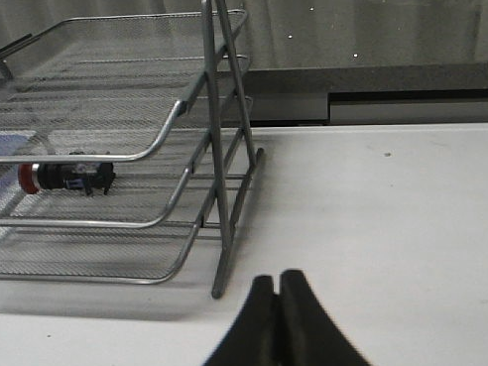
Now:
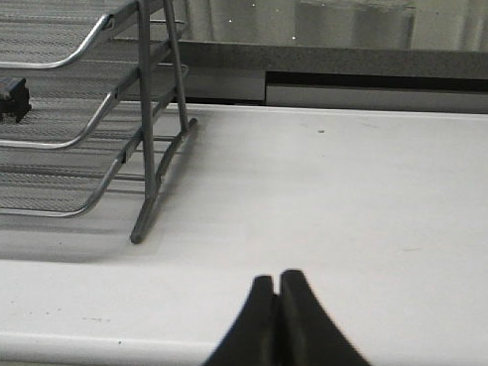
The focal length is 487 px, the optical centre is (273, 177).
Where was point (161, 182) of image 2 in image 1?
[235, 229]
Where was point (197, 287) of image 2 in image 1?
hidden
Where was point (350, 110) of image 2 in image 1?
[417, 125]
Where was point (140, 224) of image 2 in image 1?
[219, 279]
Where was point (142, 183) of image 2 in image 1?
[218, 231]
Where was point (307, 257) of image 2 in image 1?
[382, 312]
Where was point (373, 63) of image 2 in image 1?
[440, 78]
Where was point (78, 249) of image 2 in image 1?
[166, 306]
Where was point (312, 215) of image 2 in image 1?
[384, 260]
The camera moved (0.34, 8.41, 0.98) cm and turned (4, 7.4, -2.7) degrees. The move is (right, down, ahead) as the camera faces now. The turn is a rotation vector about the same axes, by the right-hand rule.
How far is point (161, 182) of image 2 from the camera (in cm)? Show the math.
Same point in image 1: (235, 229)
Lens distortion: small
With the camera's turn undone = (235, 229) rotated by (-4, -7.4, 2.7) degrees = (167, 262)
Parallax in y = 262 − 182 = 80 px
Pixels from centre = 262 − 177 = 85 px
Depth = (focal length × move down − pixels from centre × move ahead) ÷ parallax = (487 × 8.41 − 85 × 0.98) ÷ 80 = (4095.67 − 83.3) ÷ 80 = 4012.37 ÷ 80 = 50.2 cm
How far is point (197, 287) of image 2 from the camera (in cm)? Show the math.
Same point in image 1: hidden, so can't triangulate
Estimated depth ≈ 38.9 cm
